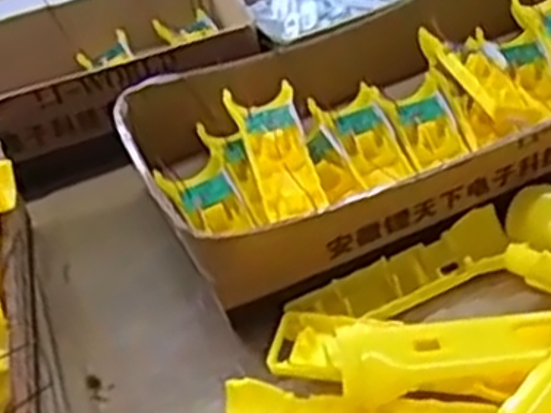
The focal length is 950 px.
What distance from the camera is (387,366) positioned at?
20.65 inches

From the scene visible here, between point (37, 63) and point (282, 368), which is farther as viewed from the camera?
point (37, 63)

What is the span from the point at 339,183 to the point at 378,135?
0.070 meters

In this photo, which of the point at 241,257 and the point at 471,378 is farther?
the point at 241,257

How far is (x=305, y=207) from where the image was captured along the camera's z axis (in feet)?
2.098

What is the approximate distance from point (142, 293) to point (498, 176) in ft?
0.874

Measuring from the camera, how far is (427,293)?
0.619 meters

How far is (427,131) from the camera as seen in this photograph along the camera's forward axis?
720 millimetres

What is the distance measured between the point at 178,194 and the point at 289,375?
0.183 meters

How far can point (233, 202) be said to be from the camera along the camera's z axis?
0.691m

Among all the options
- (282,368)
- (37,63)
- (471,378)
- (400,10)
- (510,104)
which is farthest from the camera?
(37,63)

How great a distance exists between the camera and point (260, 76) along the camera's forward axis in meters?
0.749

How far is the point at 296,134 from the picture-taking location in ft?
2.259

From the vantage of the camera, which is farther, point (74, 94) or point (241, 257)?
point (74, 94)

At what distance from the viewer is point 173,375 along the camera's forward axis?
0.623 metres

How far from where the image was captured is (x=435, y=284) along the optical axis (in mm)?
620

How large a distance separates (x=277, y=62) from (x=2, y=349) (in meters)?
0.313

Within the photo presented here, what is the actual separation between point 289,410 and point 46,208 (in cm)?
32.4

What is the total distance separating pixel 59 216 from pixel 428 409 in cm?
36.9

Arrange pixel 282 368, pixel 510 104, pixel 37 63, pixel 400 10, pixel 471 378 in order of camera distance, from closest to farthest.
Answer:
1. pixel 471 378
2. pixel 282 368
3. pixel 510 104
4. pixel 400 10
5. pixel 37 63

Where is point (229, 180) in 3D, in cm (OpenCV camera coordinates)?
(-3.4, -1.9, 71.1)

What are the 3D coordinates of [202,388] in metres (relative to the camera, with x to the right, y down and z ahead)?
(-0.045, 0.115, 0.609)

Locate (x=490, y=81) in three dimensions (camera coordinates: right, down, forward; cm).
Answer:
(16.0, -9.4, 69.8)
